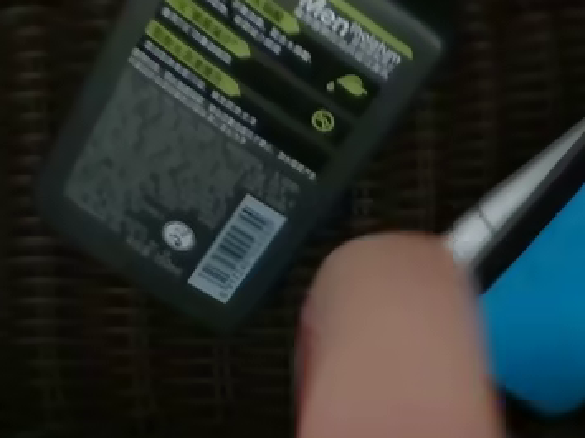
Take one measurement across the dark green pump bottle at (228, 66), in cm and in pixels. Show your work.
Real size: about 5.7 cm
Endpoints: (126, 2), (370, 157)
Size in pixels = sqrt((370 - 126)^2 + (157 - 2)^2) = 289 px
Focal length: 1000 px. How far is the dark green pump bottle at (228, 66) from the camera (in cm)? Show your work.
Depth = focal length * real size / size in pixels = 1000 * 5.7 / 289 = 19.7 cm
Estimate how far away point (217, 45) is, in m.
0.204
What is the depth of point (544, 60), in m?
0.300
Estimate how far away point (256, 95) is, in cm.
20.9
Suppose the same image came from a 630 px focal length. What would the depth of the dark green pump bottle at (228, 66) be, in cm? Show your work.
Depth = focal length * real size / size in pixels = 630 * 5.7 / 289 = 12.4 cm
